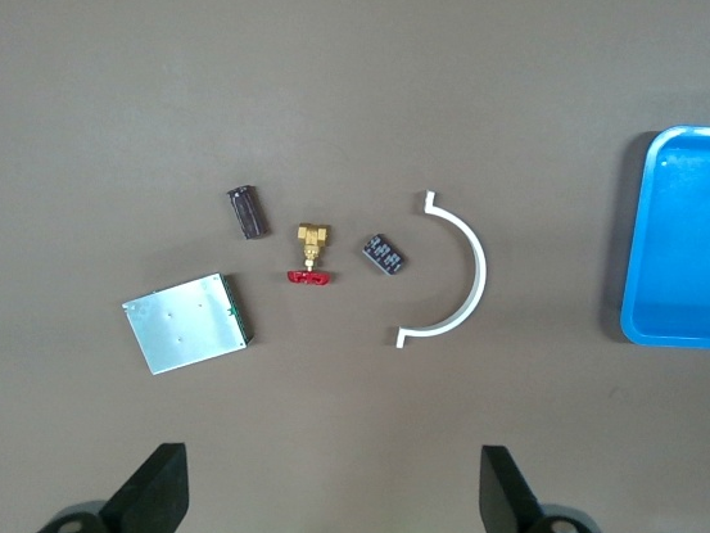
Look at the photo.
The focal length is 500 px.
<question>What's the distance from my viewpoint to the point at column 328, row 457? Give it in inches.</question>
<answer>26.7</answer>
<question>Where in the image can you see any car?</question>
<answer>car not visible</answer>
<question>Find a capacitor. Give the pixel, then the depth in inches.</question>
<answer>column 248, row 212, 23.8 inches</answer>
